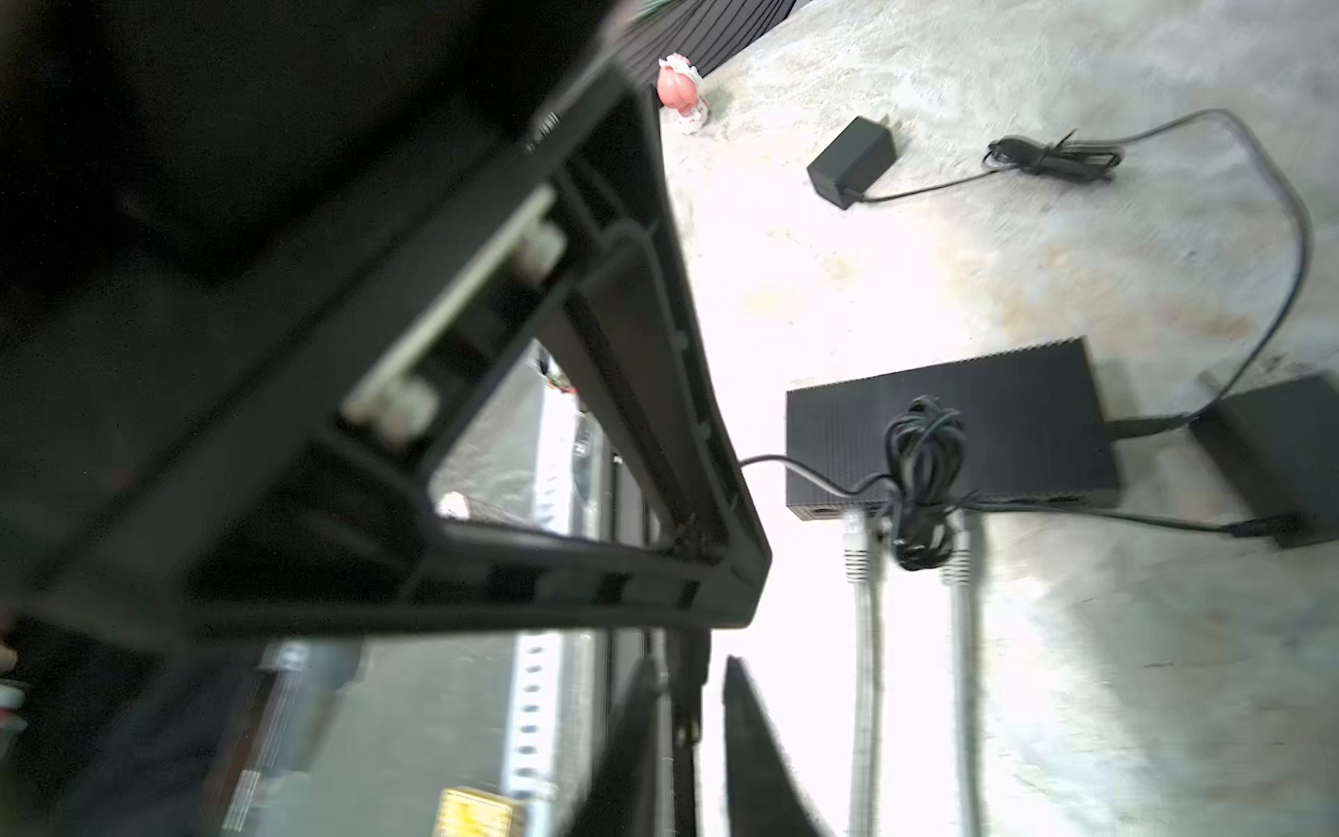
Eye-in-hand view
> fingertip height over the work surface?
around 6.7 in
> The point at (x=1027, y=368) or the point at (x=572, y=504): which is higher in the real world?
the point at (x=1027, y=368)
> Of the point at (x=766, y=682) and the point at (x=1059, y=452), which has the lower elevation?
the point at (x=766, y=682)
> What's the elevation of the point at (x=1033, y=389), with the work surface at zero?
around 1.1 in
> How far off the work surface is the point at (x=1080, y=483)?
around 1.1 in
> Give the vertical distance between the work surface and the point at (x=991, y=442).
around 1.1 in
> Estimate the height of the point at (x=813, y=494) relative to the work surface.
around 1.0 in
